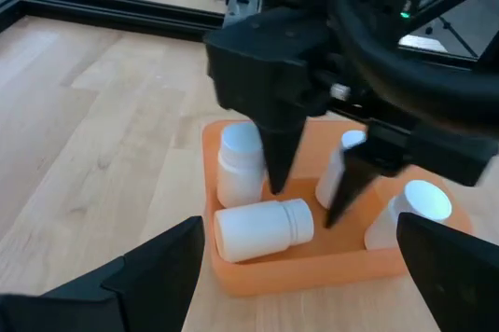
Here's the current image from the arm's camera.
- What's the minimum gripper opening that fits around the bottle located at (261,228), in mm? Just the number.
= 37
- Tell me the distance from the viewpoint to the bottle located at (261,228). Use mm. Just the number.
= 217
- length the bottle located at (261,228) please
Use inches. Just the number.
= 2.9
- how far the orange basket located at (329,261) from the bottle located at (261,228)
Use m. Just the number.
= 0.053
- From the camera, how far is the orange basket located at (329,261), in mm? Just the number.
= 208
